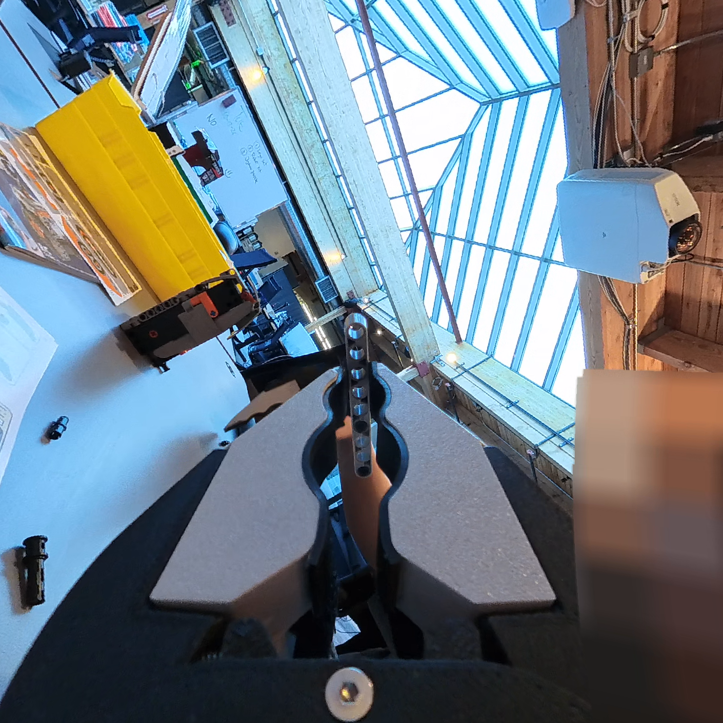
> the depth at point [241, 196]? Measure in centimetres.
367.4 centimetres
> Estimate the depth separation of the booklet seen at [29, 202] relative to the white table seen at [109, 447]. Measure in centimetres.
9.7 centimetres
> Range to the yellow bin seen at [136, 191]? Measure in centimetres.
51.5 centimetres
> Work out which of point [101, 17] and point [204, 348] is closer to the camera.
point [204, 348]
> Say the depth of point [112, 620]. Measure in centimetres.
5.8 centimetres
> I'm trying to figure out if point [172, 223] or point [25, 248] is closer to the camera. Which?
point [25, 248]
